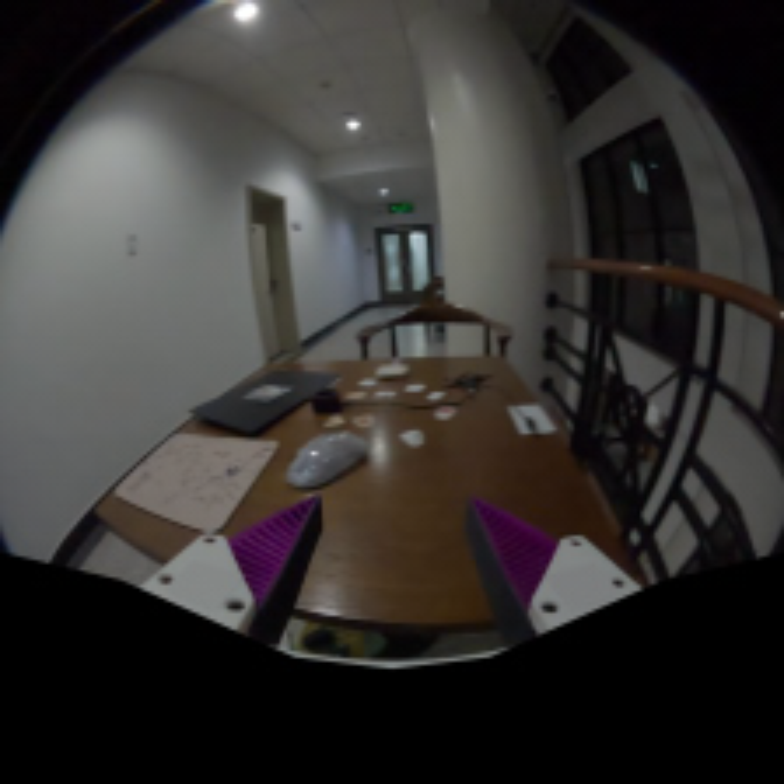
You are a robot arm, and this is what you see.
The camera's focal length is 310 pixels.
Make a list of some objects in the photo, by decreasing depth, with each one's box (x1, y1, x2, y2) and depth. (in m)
1. wooden chair: [357, 301, 511, 360], 1.450 m
2. black laptop: [192, 371, 340, 438], 0.603 m
3. small black box: [312, 388, 343, 413], 0.565 m
4. white card: [508, 406, 556, 434], 0.495 m
5. white card: [399, 430, 424, 448], 0.467 m
6. clear plastic bag: [287, 430, 368, 490], 0.394 m

